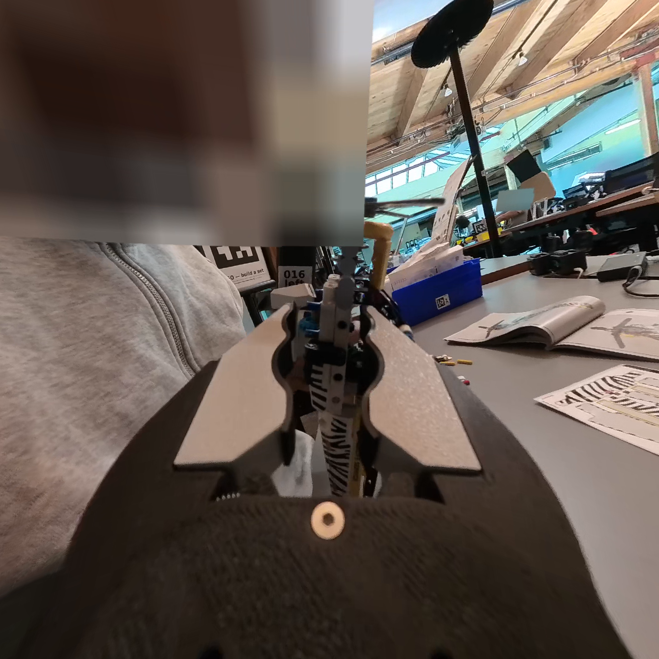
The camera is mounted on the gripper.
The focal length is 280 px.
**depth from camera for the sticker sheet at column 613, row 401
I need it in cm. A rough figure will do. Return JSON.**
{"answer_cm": 24}

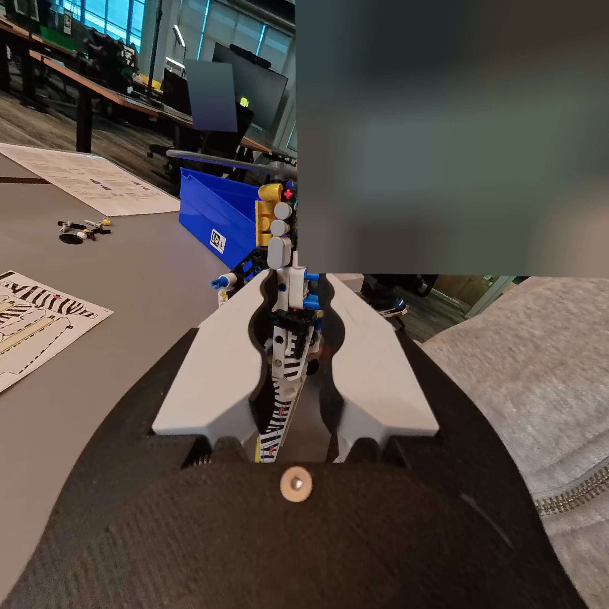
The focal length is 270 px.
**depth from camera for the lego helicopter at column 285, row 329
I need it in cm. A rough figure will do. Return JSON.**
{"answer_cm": 15}

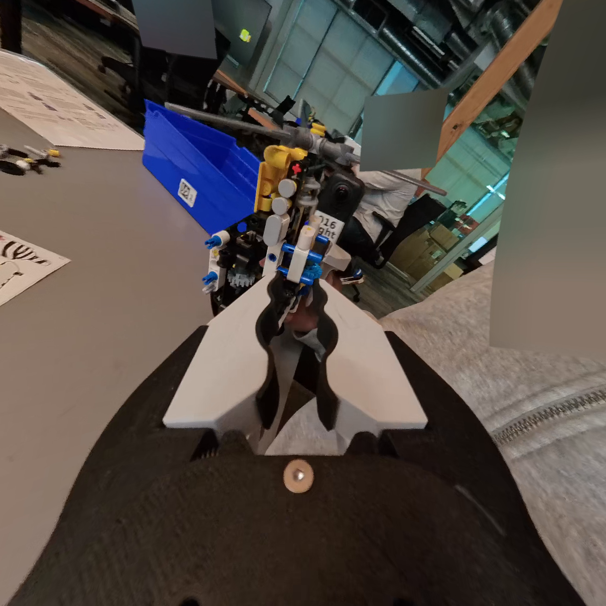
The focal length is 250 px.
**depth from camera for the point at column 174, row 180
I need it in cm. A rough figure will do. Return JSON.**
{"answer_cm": 44}

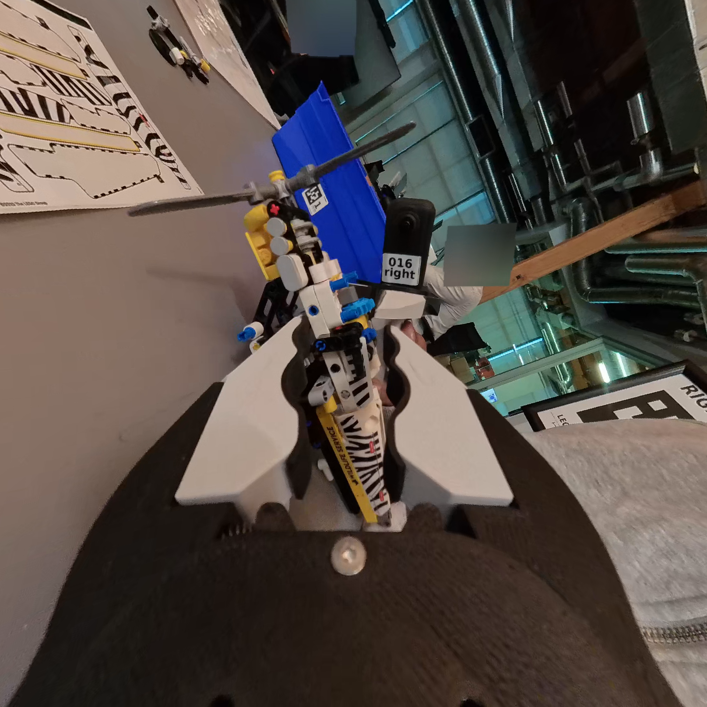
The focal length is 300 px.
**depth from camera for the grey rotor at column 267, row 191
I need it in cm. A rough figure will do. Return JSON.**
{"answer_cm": 14}

